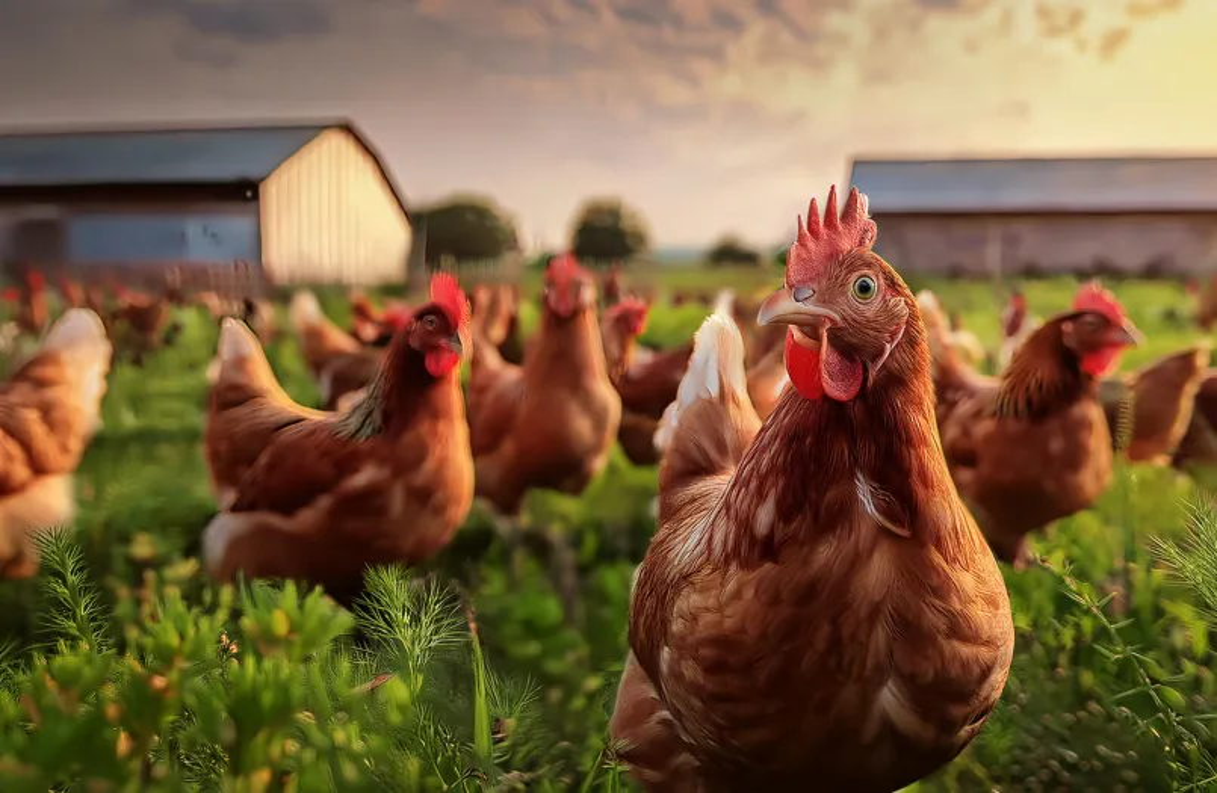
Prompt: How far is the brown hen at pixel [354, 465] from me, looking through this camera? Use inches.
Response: 37.1 inches

